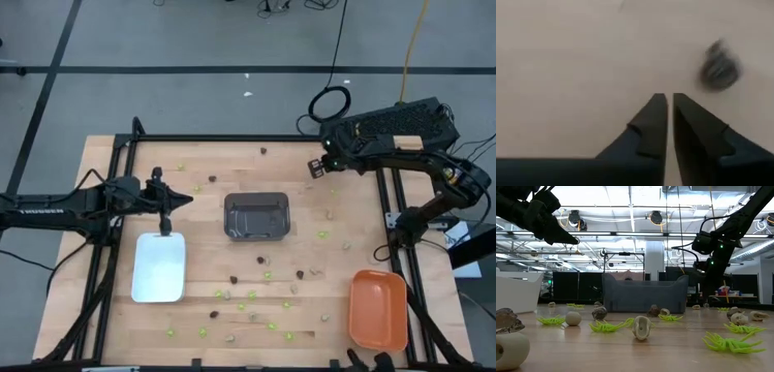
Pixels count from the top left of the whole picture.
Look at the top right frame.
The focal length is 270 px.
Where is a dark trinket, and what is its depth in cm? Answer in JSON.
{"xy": [719, 67], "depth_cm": 15.2}
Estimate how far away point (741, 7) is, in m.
0.160
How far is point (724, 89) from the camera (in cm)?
15.2
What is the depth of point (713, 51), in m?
0.156
